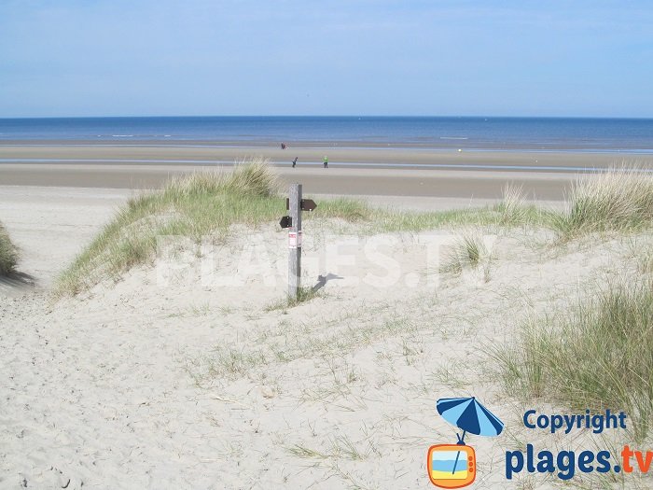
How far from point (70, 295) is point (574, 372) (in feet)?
23.5

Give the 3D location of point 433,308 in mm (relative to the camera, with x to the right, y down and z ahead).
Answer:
(1073, 637, 6984)

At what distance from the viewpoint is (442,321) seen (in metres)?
6.36

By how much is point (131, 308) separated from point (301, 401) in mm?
4185

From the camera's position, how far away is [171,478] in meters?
4.32

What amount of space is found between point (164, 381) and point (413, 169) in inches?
934

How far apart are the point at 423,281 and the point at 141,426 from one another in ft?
13.5

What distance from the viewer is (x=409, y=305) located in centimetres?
727

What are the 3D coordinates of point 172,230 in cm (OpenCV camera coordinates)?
(-221, -21, 994)

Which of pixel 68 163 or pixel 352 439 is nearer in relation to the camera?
pixel 352 439

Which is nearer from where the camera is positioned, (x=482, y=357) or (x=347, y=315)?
(x=482, y=357)

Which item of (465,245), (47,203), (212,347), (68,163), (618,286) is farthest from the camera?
(68,163)

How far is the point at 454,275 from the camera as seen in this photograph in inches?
318

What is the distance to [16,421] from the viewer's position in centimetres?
507

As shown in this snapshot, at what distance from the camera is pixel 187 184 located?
12.4 meters

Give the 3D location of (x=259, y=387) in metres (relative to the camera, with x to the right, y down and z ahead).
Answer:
(-0.53, 1.13, 5.51)

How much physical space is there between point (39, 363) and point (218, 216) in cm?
425

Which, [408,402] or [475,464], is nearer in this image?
[475,464]

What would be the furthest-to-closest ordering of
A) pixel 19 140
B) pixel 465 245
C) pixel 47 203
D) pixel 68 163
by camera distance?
1. pixel 19 140
2. pixel 68 163
3. pixel 47 203
4. pixel 465 245

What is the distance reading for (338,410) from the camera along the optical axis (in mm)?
4867

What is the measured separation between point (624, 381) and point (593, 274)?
9.24ft

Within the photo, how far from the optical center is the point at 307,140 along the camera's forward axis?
5984 centimetres

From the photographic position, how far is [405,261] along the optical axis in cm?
902
